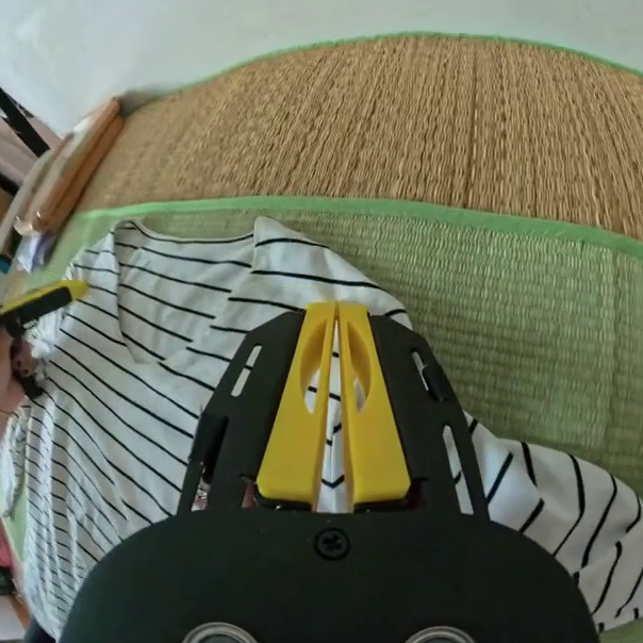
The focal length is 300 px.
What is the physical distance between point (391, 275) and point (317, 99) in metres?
0.28

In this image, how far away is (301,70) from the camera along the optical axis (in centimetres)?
37.0

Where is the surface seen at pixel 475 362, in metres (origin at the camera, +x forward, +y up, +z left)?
(0.193, -0.029, -0.108)

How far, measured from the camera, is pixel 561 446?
15.2 centimetres

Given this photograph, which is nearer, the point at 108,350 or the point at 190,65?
the point at 108,350

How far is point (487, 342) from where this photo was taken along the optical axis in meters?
0.19

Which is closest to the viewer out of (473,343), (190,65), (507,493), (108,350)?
(507,493)

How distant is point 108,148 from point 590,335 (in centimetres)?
100.1

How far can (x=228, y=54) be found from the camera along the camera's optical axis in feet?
1.45

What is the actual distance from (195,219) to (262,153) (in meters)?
0.12

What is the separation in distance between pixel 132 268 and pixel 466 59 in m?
0.52

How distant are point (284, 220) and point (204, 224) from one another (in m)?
0.12

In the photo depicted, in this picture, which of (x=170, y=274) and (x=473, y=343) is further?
(x=170, y=274)

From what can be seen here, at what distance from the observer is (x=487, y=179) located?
0.23 m

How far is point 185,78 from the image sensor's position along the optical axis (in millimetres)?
514

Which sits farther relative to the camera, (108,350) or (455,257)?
(108,350)

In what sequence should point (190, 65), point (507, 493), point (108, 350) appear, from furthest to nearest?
1. point (190, 65)
2. point (108, 350)
3. point (507, 493)

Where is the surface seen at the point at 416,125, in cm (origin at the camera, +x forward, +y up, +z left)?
(26.7, 20.8, -9.9)

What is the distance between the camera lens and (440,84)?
0.27m

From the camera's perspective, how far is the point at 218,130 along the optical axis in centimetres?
39.9

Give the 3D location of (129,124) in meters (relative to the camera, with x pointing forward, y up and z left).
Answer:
(0.608, 0.527, 0.527)

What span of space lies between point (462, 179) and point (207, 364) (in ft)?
0.95

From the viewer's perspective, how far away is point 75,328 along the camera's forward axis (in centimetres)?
36.6
